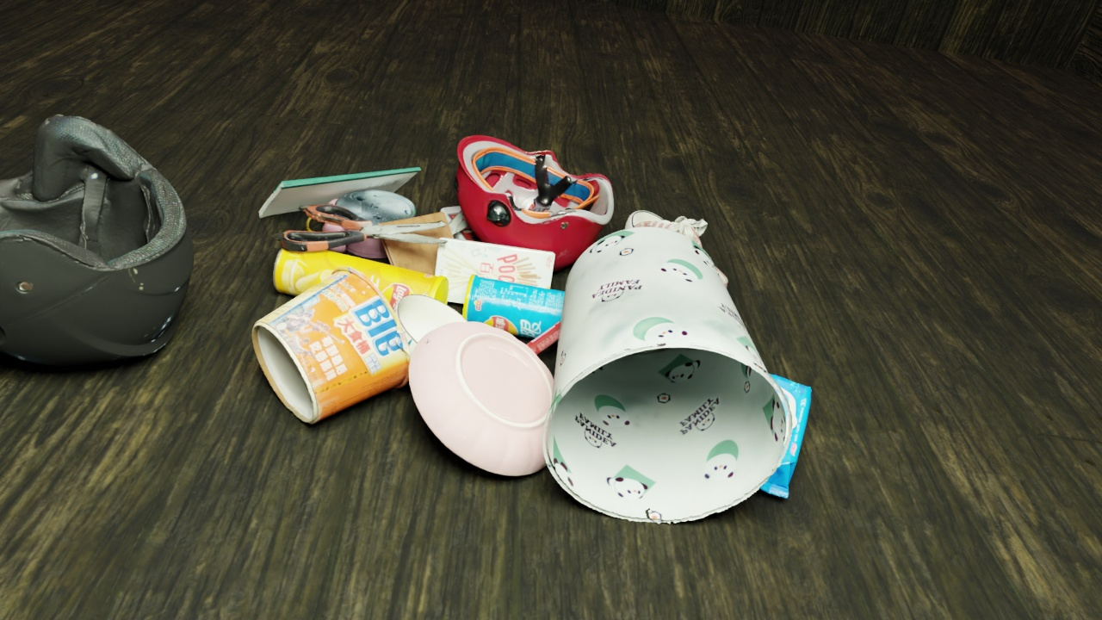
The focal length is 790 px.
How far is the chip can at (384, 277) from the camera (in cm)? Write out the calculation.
Edges: (273, 269), (448, 290)
Actual span parallel to the image plane: about 22.6 cm
Apparent span = sqrt((448 - 273)^2 + (290 - 269)^2) = 176 px
Depth = focal length * actual span / apparent span = 790 * 22.6 / 176 = 101.4 cm
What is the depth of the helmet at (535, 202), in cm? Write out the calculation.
Edges: (456, 153), (613, 213)
Actual span parallel to the image plane: about 24.6 cm
Apparent span = sqrt((613 - 456)^2 + (213 - 153)^2) = 168 px
Depth = focal length * actual span / apparent span = 790 * 24.6 / 168 = 115.7 cm
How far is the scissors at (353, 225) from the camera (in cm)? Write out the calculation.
Edges: (283, 233), (446, 224)
Actual span parallel to the image plane: about 21.5 cm
Apparent span = sqrt((446 - 283)^2 + (233 - 224)^2) = 163 px
Depth = focal length * actual span / apparent span = 790 * 21.5 / 163 = 104.2 cm
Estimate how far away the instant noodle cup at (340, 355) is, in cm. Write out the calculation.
Edges: (267, 380), (394, 313)
Actual span parallel to the image plane: about 15.4 cm
Apparent span = sqrt((394 - 267)^2 + (380 - 313)^2) = 144 px
Depth = focal length * actual span / apparent span = 790 * 15.4 / 144 = 84.5 cm
